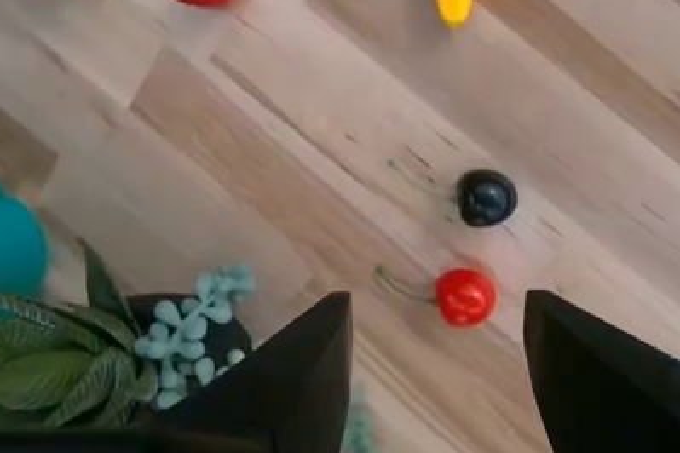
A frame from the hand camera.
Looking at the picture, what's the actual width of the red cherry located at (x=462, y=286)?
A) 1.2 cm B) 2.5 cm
B) 2.5 cm
